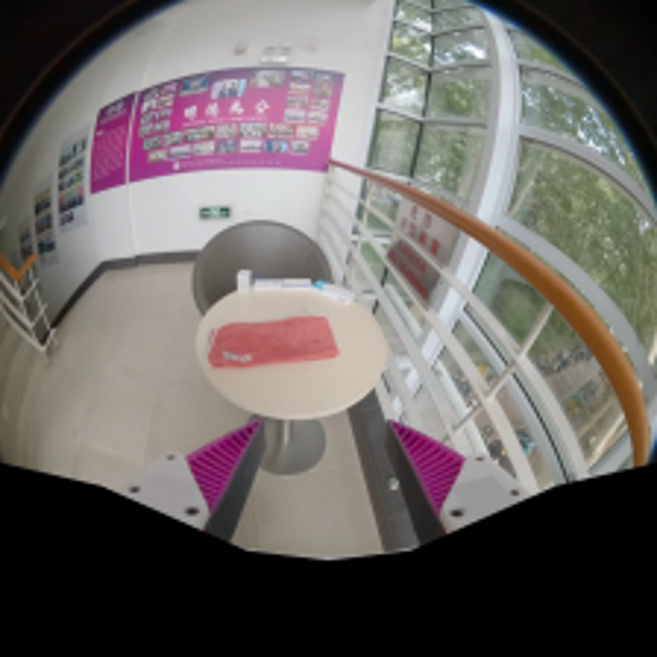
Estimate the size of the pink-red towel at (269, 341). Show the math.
Physical size: about 35.6 cm
Endpoints: (211, 346), (334, 337)
Apparent size = sqrt((334 - 211)^2 + (346 - 337)^2) = 123 px
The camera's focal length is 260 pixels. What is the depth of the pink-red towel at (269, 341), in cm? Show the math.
Distance = focal length * physical size / apparent size = 260 * 35.6 / 123 = 75.3 cm
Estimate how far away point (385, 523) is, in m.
0.916
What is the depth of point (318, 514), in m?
0.987
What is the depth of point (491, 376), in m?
1.675
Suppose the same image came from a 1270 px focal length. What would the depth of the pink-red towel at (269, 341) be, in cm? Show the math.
Distance = focal length * physical size / apparent size = 1270 * 35.6 / 123 = 367.6 cm
